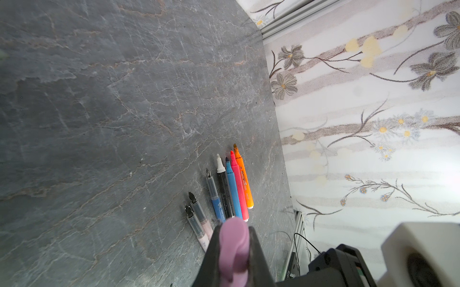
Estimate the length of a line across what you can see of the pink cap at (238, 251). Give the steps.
Physical span ~ 1.3 cm
Edge pixels: (220, 251), (249, 252)
Span in pixels = sqrt((249 - 220)**2 + (252 - 251)**2) = 29 px
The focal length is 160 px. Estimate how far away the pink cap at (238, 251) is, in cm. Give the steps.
Distance = focal length * physical span / span in pixels = 160 * 1.3 / 29 = 7.2 cm
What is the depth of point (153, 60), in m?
0.181
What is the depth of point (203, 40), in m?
0.267
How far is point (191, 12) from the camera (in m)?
0.252
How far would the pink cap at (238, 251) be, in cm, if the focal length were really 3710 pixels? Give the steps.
Distance = focal length * physical span / span in pixels = 3710 * 1.3 / 29 = 166.3 cm
